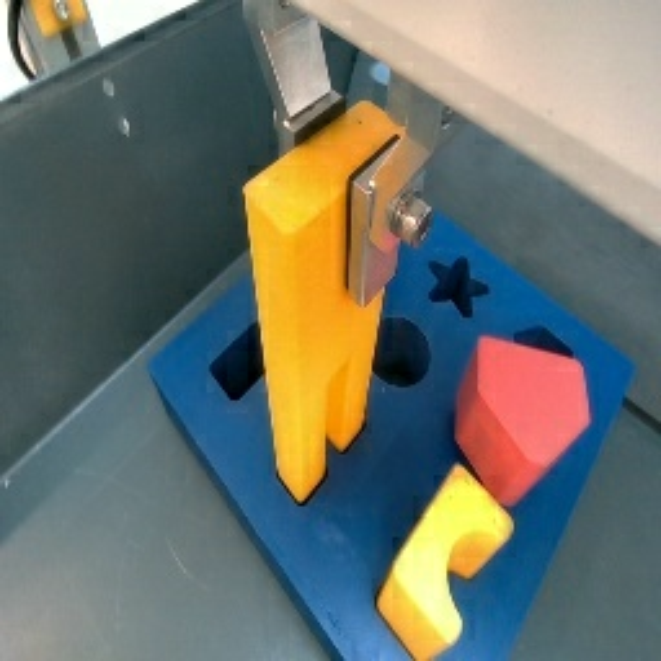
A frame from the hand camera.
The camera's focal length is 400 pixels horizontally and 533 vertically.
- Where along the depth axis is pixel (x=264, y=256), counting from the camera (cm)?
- about 12.1 cm
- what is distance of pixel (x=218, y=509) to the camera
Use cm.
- about 26.0 cm
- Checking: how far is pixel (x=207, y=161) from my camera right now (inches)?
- about 12.3 in
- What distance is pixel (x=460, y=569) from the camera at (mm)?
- about 194 mm
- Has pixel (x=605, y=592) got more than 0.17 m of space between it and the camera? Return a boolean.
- true
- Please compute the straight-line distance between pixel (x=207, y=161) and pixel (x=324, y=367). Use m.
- about 0.208 m
